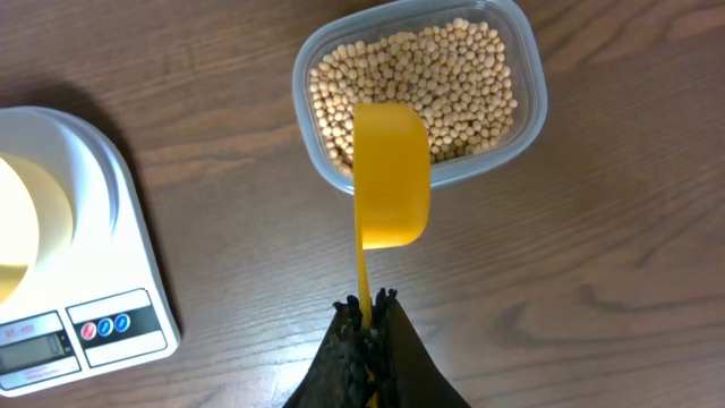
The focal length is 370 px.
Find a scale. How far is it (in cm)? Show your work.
Position in the image: (88, 324)
Edges: (90, 125), (90, 376)
Size in pixels = 376 − 125 = 251 px
Real size ≈ 20.4 cm
Depth = focal length × real size / size in pixels = 370 × 20.4 / 251 = 30.1 cm
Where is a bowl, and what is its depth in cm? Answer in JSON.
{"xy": [504, 20], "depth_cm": 24.2}
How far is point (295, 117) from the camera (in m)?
0.308
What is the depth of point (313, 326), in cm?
31.3
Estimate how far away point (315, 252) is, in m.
0.311
